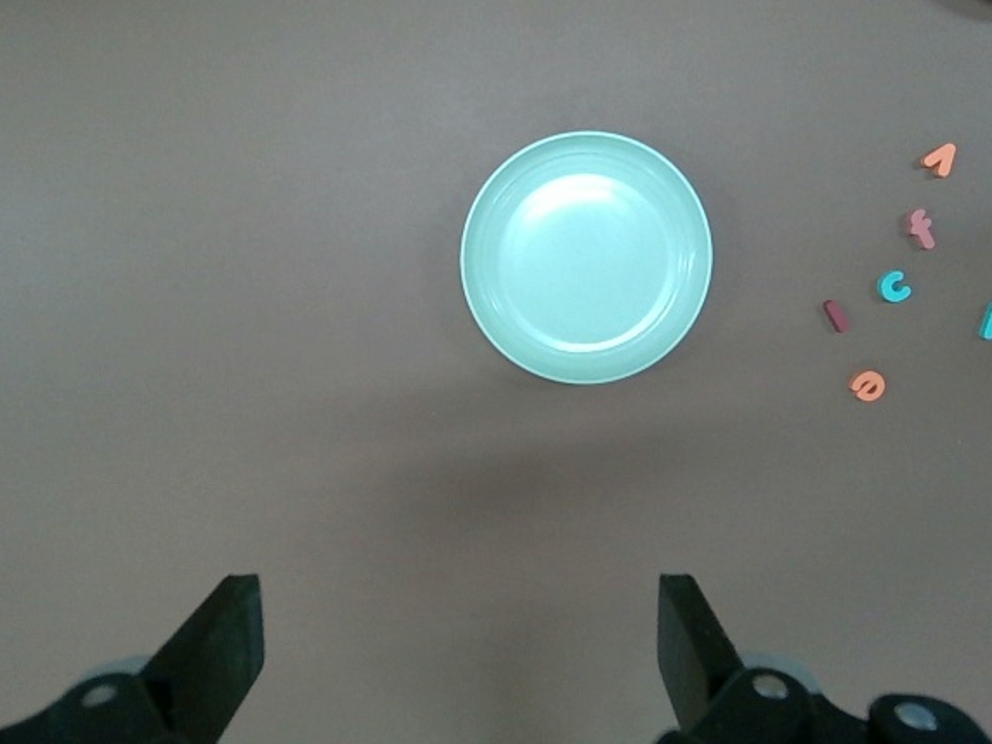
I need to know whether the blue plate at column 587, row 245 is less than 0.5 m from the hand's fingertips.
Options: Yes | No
Yes
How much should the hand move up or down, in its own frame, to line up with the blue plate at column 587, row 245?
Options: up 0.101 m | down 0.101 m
up 0.101 m
